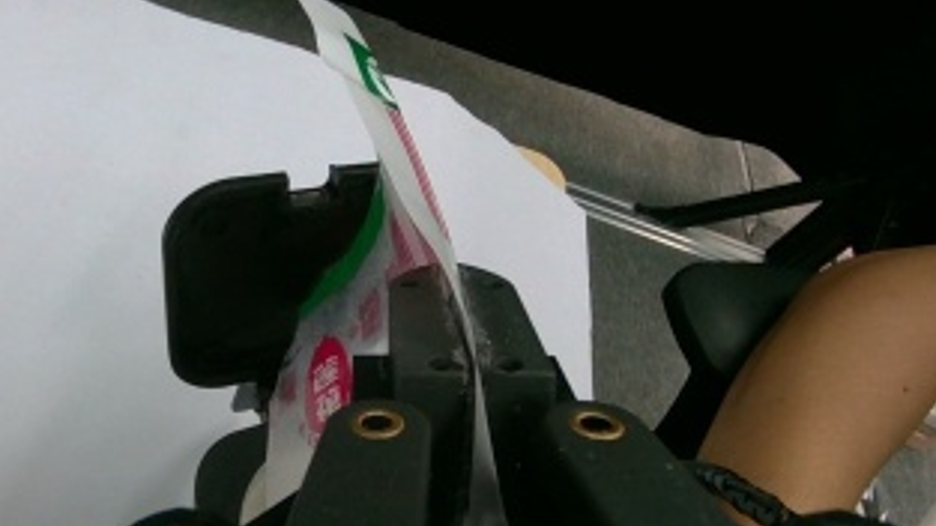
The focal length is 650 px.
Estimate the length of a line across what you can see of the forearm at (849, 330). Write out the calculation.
Real size ≈ 10.3 cm
Edges: (814, 276), (914, 429)
Size in pixels = √((914 − 814)² + (429 − 276)²) = 183 px
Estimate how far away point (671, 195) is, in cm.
148.2
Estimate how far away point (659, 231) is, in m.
1.39
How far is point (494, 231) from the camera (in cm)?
39.0
